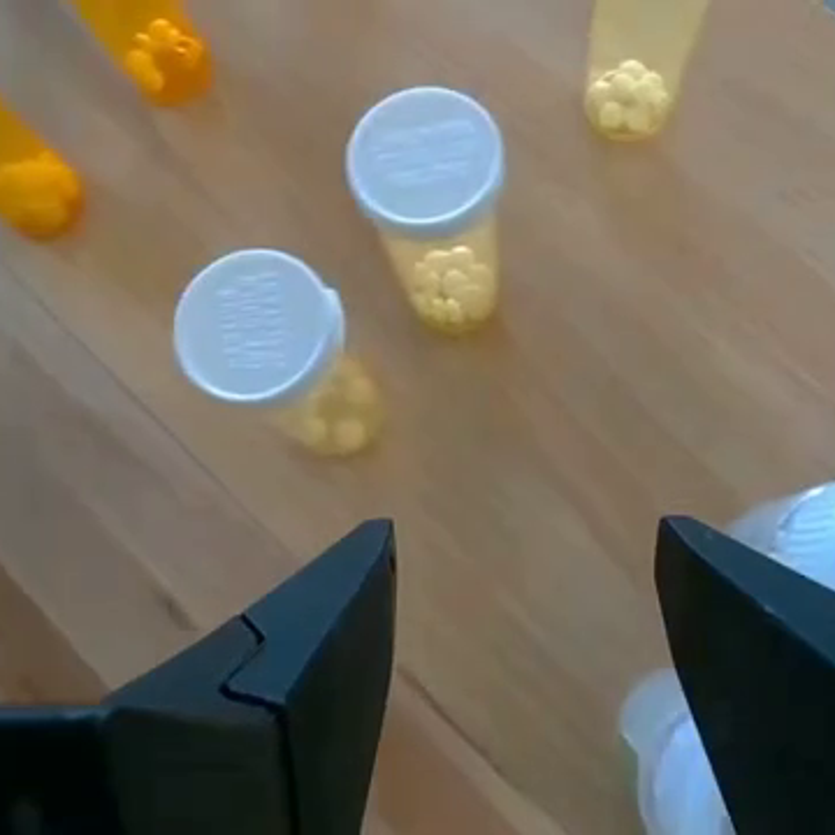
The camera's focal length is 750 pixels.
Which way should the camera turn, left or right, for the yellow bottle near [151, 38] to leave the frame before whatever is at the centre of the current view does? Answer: right
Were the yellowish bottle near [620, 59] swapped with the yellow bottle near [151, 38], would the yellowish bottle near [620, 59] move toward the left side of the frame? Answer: yes
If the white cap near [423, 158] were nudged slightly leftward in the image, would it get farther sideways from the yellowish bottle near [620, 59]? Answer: yes
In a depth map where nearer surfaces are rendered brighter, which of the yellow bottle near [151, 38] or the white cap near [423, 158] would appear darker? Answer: the yellow bottle
